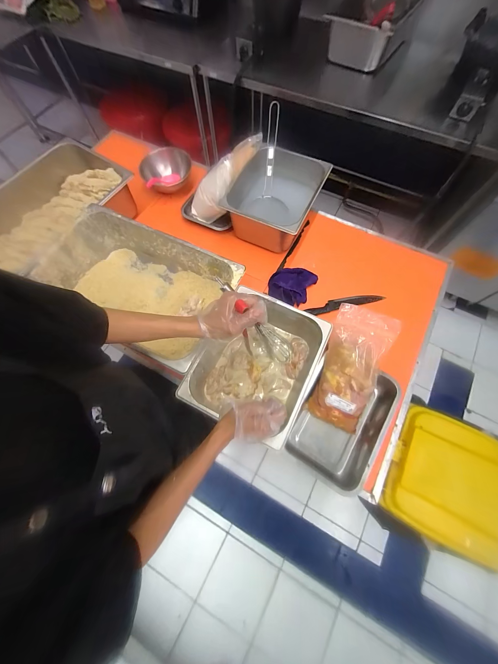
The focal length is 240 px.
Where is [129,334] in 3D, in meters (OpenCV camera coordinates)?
(-0.225, 0.005, 0.449)

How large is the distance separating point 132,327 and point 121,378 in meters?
0.098

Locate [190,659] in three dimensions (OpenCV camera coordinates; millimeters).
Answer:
(-242, 1356, 988)

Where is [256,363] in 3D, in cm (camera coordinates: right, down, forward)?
(2.0, 8.6, 65.5)

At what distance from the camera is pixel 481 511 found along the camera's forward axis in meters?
0.711

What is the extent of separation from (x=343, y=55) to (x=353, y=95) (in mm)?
164

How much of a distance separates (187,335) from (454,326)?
6.816 feet

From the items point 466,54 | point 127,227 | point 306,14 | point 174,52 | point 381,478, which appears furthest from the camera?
point 306,14

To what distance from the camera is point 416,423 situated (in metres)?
0.848

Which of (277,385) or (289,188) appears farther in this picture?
(289,188)

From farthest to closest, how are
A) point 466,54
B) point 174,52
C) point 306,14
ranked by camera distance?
point 306,14
point 174,52
point 466,54

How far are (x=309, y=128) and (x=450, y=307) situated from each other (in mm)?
1482

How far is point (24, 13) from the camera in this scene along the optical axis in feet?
4.871

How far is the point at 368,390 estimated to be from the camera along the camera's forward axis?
0.580 meters

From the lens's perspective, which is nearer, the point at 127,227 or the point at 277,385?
the point at 277,385

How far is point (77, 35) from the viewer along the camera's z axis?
1.438 m

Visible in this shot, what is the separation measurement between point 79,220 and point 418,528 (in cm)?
143.7

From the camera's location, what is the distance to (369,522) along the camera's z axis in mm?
1190

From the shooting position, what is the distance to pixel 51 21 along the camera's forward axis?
1.490 meters

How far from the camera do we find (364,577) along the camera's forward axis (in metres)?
1.185

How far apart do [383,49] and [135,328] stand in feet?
5.393

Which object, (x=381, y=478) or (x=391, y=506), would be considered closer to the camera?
(x=381, y=478)

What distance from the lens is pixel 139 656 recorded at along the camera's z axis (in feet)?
3.297
